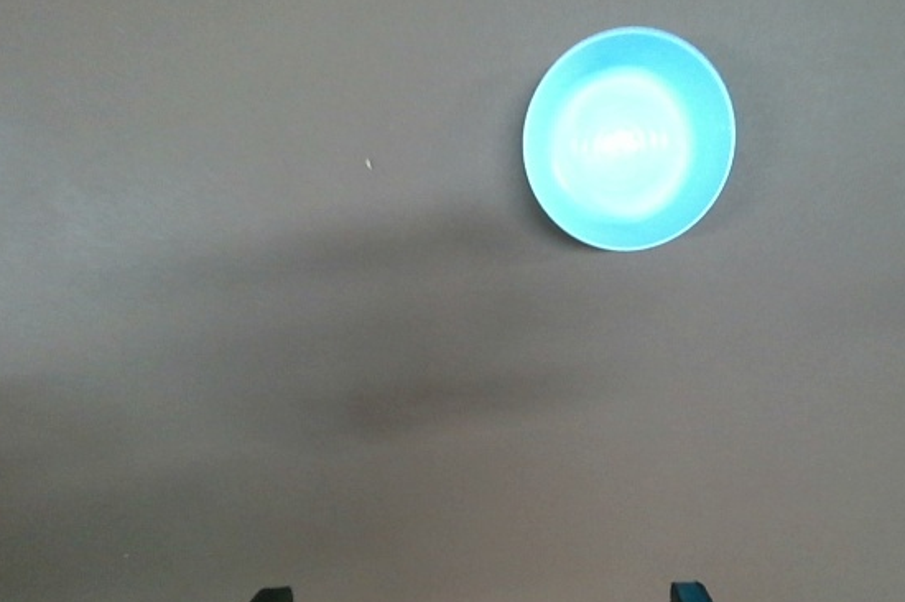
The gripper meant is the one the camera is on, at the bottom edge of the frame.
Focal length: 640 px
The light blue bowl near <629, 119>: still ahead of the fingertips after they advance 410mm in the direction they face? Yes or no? no
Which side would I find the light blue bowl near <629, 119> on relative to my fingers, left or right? That's right.
